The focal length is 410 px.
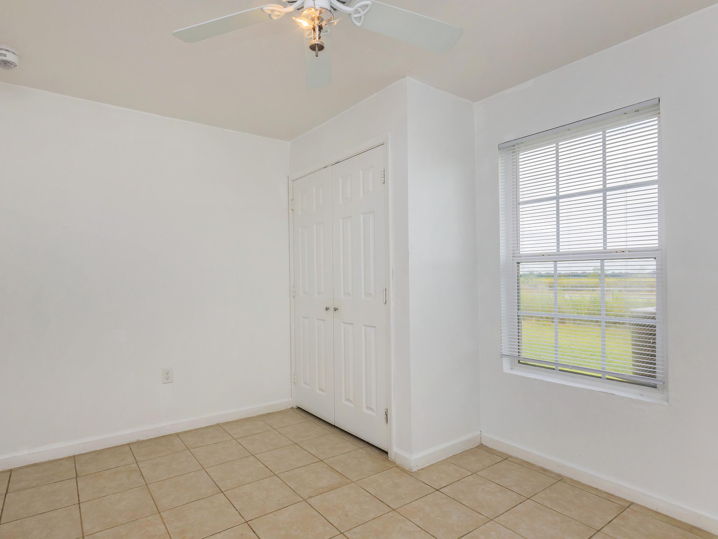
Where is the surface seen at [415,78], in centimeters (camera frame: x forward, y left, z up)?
(257, -36, 121)

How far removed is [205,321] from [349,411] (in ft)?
4.52

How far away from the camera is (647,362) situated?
2129 millimetres

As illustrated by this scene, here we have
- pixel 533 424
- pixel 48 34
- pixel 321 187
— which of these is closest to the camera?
pixel 48 34

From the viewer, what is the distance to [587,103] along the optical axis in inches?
91.6

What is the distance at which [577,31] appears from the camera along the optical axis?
2.07 m

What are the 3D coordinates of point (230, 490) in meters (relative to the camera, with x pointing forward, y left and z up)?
(2.31, 0.73, -1.25)

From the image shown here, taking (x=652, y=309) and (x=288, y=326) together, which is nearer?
(x=652, y=309)

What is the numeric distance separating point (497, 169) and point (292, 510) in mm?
2446

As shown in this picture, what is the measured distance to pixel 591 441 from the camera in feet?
7.52

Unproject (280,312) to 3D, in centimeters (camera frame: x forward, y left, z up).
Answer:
(376, 73, -39)

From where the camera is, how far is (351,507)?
2124mm

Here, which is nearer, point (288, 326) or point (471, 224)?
point (471, 224)

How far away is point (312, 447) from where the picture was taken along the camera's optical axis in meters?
2.87

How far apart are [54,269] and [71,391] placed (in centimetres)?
83

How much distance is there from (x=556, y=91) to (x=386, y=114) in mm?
1053

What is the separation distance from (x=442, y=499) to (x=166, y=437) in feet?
6.97

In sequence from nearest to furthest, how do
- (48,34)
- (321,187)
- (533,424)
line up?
(48,34) < (533,424) < (321,187)

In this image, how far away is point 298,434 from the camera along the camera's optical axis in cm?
312

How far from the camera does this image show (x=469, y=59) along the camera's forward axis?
233 centimetres

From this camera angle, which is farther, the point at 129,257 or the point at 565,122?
the point at 129,257

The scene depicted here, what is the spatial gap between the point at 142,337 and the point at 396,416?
1.96m

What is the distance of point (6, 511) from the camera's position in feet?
7.01
